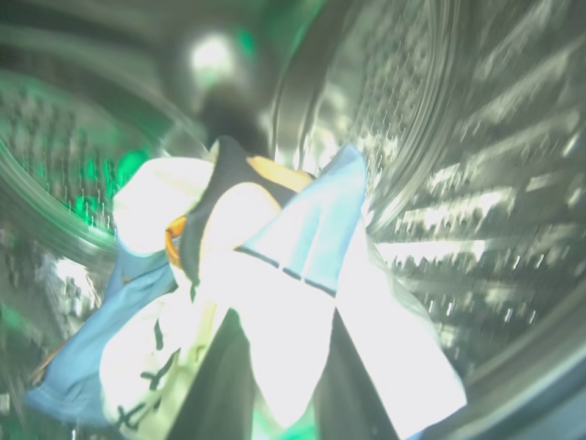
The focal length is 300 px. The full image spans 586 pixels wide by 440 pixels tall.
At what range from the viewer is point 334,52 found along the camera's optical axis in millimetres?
293

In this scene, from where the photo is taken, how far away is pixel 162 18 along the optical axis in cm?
25.1

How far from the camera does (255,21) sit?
0.263m

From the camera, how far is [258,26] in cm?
26.7

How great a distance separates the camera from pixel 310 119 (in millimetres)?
319

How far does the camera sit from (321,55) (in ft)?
0.958

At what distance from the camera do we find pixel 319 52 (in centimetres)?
28.9

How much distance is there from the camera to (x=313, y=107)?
12.43 inches

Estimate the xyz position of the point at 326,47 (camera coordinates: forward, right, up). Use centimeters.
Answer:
(28.8, 3.1, 16.3)

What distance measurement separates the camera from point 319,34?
27.8 centimetres
